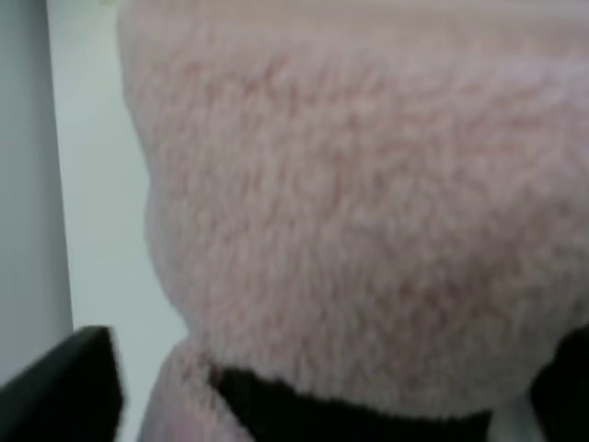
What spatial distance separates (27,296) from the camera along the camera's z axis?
0.739 ft

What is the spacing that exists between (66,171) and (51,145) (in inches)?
0.51

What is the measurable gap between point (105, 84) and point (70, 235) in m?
0.06

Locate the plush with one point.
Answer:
[350, 213]

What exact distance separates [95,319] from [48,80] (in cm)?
9.2

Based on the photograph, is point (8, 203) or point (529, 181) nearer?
point (529, 181)

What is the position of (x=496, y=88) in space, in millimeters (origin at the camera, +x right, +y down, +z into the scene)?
(19, -13, 53)

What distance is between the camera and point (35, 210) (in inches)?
8.69

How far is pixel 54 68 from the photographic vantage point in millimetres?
205

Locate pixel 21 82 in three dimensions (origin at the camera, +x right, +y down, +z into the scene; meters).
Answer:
(-0.101, -0.052, 0.205)

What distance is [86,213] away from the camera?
209 millimetres

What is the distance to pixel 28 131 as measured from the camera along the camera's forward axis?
0.21m

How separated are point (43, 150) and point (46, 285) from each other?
0.06m

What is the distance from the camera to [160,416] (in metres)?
0.11

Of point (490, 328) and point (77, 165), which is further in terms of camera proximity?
point (77, 165)

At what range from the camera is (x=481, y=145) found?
0.05 m

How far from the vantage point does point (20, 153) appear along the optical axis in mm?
211
